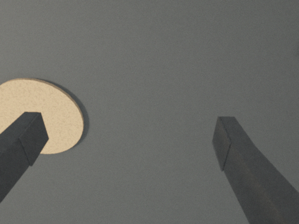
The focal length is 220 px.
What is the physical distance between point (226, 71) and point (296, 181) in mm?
210

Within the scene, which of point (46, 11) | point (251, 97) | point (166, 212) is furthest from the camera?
point (166, 212)

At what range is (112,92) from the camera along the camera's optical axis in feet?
0.717

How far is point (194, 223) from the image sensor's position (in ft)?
1.163

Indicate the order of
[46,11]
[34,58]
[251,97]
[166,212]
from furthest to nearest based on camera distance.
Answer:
[166,212], [251,97], [34,58], [46,11]

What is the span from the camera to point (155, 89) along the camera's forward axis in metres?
0.218

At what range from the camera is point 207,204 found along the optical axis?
1.070 ft

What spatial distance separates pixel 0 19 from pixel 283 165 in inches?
13.69

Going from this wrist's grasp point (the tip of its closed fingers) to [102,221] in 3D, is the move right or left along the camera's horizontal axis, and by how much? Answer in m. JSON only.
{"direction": "left", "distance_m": 0.066}

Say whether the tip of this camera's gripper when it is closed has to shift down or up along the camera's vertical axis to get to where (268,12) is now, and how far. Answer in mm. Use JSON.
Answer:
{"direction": "up", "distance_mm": 91}

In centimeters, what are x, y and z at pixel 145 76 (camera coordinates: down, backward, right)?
(-3.5, -21.0, -0.4)

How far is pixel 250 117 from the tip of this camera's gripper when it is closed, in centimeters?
18.2

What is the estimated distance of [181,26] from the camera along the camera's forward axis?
18.6cm

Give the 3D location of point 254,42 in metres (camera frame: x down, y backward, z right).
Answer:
(-0.063, -0.195, 0.095)

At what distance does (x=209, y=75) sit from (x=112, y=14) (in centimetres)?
10.5

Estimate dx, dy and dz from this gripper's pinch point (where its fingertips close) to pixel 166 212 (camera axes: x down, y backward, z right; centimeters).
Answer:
(14.8, -23.1, 3.6)

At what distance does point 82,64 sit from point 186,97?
0.106 m

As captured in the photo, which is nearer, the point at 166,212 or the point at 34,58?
the point at 34,58

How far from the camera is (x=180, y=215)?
0.340 meters

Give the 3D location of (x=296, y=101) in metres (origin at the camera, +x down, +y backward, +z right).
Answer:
(-0.012, -0.230, 0.156)

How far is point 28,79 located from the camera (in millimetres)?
205

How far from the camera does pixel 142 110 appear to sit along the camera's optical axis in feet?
0.759

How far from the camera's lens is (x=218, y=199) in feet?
1.052

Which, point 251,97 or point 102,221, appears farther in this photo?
point 102,221

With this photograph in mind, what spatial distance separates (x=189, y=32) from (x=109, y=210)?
0.277 m

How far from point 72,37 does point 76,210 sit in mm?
258
